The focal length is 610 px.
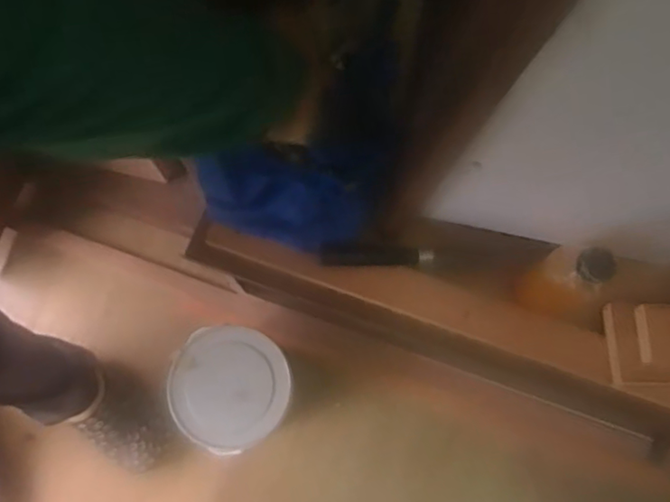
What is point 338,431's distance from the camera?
1.080 metres

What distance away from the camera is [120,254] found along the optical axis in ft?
3.660

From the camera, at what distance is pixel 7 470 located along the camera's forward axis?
1.052 meters

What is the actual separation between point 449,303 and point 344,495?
54.8 centimetres

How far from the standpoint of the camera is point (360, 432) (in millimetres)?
1073

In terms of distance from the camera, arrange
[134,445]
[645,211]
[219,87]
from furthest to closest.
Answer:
1. [134,445]
2. [645,211]
3. [219,87]

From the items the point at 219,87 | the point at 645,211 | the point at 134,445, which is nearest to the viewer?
the point at 219,87

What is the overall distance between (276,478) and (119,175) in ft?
1.977

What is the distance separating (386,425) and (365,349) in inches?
5.49

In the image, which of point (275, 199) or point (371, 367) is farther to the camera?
point (371, 367)

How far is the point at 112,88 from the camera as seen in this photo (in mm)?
270

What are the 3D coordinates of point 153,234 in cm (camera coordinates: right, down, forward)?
(-32.9, -3.0, 110.8)

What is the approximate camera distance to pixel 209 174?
0.609m

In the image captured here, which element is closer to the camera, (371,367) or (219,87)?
(219,87)

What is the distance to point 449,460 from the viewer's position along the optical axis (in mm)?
1045

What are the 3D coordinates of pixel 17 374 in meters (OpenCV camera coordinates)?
(-0.421, 0.163, 0.809)

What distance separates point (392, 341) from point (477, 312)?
40.4 centimetres

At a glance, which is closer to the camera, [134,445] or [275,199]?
[275,199]

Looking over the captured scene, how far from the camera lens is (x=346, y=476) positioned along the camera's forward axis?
1062mm

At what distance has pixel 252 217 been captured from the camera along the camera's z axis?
64.2 centimetres

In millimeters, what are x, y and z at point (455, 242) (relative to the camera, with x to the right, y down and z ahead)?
(131, -9, 663)

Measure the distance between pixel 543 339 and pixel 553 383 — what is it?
399 millimetres

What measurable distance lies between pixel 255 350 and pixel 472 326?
0.341 meters
